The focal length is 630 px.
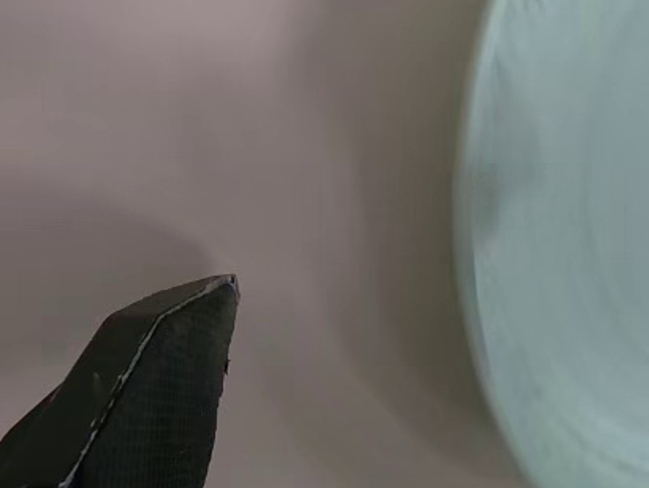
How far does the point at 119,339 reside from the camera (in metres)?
0.077

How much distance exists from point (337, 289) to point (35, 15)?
59 millimetres

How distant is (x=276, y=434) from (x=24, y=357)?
0.041 metres

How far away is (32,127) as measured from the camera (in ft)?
0.297

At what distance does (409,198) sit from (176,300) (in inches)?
1.65

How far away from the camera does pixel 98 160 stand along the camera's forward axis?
0.093m

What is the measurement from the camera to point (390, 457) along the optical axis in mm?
115

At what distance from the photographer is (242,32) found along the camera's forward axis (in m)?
0.094

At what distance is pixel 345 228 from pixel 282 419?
3.4 cm

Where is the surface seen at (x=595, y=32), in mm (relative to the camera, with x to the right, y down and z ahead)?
(50, -39, 111)

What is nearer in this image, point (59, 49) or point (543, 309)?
point (59, 49)

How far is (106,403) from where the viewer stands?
0.220ft

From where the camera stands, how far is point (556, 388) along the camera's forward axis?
0.125m

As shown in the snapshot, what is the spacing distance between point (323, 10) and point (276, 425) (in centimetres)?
6.8

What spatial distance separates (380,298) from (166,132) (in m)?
0.044

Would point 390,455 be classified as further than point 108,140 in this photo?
Yes

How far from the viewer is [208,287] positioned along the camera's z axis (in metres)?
0.096

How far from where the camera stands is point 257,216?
0.331ft

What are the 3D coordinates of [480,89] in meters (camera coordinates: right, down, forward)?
(0.027, -0.026, 0.104)

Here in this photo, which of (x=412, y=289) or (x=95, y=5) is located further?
(x=412, y=289)

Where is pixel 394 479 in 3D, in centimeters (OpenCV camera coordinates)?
(1.3, 4.4, 11.6)
